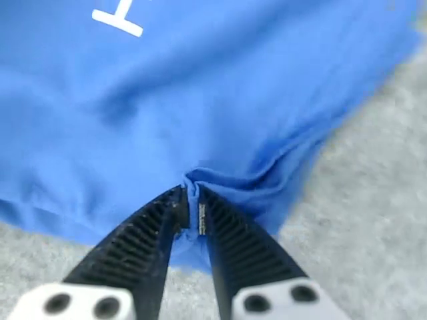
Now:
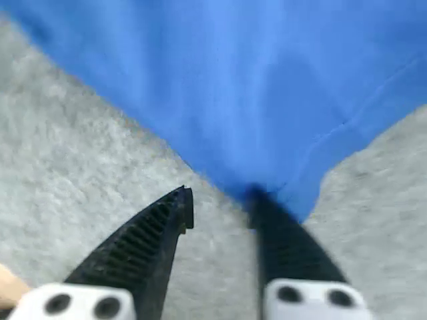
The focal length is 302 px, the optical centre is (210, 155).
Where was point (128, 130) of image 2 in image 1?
hidden
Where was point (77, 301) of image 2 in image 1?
on the gripper
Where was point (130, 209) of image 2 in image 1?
hidden
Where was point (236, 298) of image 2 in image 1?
out of view
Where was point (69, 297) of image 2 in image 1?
on the gripper
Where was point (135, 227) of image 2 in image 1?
on the gripper
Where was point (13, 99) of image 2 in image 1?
[31, 238]
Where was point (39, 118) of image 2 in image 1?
[52, 245]
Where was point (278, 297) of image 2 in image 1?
on the gripper
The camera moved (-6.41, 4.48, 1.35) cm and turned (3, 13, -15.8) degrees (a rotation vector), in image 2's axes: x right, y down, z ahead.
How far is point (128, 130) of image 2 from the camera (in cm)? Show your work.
Match in image 1: hidden, so can't triangulate
Estimated depth ≈ 13.9 cm
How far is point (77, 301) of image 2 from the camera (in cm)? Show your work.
Match in image 1: it moves with the camera, so can't triangulate
Estimated depth ≈ 7.2 cm
